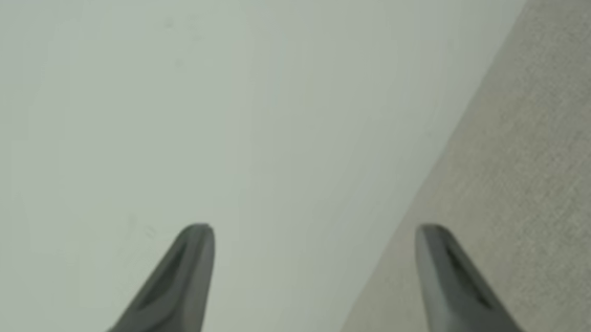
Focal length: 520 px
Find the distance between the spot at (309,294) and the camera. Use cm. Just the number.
78.4
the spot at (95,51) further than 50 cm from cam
yes
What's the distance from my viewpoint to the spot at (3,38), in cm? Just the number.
63.3
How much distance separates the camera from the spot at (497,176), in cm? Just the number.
31.7
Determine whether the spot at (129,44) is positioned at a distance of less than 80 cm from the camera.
yes
